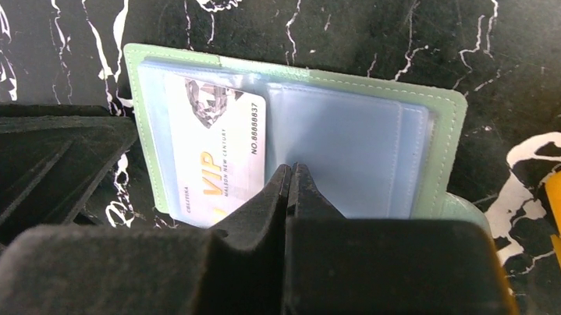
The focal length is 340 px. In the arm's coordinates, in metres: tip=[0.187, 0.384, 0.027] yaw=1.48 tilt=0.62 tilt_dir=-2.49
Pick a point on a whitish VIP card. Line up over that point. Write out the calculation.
Whitish VIP card: pixel (217, 114)
Spot straight below the gripper: (301, 160)
Error right in the picture ≈ -0.036 m
Error up in the picture ≈ 0.022 m
Picture right, in the arm's axes = (cos(yaw), sin(yaw)) = (cos(1.48), sin(1.48)) = (0.091, 0.996)
Picture up, in the arm's axes = (-sin(yaw), cos(yaw)) = (-0.996, 0.091)
Move = error right × picture right + error up × picture up = -0.036 × (0.091, 0.996) + 0.022 × (-0.996, 0.091) = (-0.025, -0.034) m
New position = tip + move = (0.187, 0.384) + (-0.025, -0.034) = (0.162, 0.350) m
Distance to move = √((-0.025)² + (-0.034)²) = 0.042 m
Already lined up (within 0.02 m)? 0.042 ≥ 0.02, so no
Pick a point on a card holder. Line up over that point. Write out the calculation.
Card holder: pixel (371, 129)
Spot straight below the gripper: (301, 160)
Error right in the picture ≈ 0.032 m
Error up in the picture ≈ 0.023 m
Picture right, in the arm's axes = (cos(yaw), sin(yaw)) = (cos(1.48), sin(1.48)) = (0.091, 0.996)
Picture up, in the arm's axes = (-sin(yaw), cos(yaw)) = (-0.996, 0.091)
Move = error right × picture right + error up × picture up = 0.032 × (0.091, 0.996) + 0.023 × (-0.996, 0.091) = (-0.020, 0.034) m
New position = tip + move = (0.187, 0.384) + (-0.020, 0.034) = (0.167, 0.418) m
Distance to move = √((-0.020)² + 0.034²) = 0.039 m
Already lined up (within 0.02 m)? 0.039 ≥ 0.02, so no
